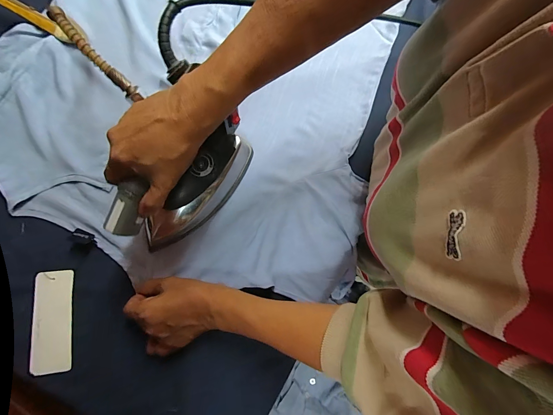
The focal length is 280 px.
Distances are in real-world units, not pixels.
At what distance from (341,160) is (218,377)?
12.92 inches

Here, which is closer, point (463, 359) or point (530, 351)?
point (530, 351)

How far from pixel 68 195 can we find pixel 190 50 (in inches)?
11.09

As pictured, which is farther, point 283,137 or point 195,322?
point 283,137

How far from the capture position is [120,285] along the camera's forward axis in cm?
36.2

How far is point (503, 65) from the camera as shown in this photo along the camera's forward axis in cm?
15.1

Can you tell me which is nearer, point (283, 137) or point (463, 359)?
point (463, 359)

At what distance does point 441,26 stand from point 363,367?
0.29 meters

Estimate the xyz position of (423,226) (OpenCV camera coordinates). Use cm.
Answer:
(11.0, 1.4, 20.7)

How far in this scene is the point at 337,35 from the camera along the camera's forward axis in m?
0.24

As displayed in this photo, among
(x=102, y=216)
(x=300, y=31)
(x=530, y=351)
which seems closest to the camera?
(x=530, y=351)

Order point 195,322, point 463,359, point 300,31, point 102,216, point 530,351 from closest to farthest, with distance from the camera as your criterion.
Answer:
point 530,351 < point 463,359 < point 300,31 < point 195,322 < point 102,216

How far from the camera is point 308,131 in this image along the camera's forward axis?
1.375ft

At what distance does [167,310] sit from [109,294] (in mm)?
105

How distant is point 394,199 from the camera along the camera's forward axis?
253 millimetres

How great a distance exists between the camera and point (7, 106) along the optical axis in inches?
15.39

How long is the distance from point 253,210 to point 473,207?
0.880 ft

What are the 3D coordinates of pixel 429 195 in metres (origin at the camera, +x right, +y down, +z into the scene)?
(0.114, -0.009, 0.207)

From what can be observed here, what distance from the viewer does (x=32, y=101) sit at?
405mm

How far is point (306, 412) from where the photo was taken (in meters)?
0.52

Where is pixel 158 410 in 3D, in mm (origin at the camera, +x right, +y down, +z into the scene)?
(-141, 243, 332)

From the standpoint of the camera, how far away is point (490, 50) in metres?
0.16

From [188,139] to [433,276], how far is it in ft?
0.73
